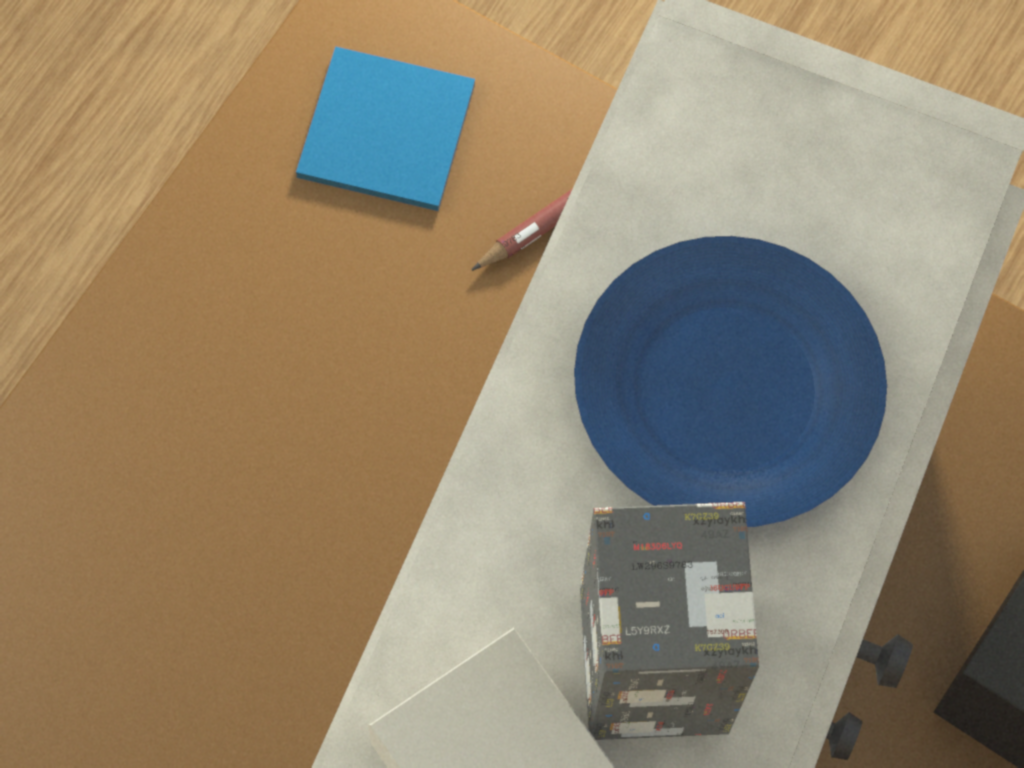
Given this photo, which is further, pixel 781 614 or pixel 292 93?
pixel 292 93

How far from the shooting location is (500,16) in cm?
248.5

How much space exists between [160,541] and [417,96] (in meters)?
0.346

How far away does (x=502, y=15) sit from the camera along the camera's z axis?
8.155 ft

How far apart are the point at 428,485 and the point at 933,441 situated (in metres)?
0.424

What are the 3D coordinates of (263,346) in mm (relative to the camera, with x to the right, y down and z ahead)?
(-160, -24, 1582)

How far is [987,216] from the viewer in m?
1.242

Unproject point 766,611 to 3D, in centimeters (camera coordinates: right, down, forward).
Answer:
(12.0, 10.7, 116.4)

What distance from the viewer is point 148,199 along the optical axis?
7.882ft

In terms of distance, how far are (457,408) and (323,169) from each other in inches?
7.35

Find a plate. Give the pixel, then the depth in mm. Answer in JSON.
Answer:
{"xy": [731, 378], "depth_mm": 1202}

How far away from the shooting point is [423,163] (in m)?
1.622

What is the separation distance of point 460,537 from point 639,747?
5.16 inches

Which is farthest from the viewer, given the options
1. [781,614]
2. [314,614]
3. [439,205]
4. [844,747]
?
[439,205]

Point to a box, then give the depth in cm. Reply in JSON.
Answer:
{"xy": [667, 620], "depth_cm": 103.3}

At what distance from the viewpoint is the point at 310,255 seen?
1.606 meters

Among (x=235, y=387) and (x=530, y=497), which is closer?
(x=530, y=497)

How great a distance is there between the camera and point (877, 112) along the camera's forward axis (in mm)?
1262

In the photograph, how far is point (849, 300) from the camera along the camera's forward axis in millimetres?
1205
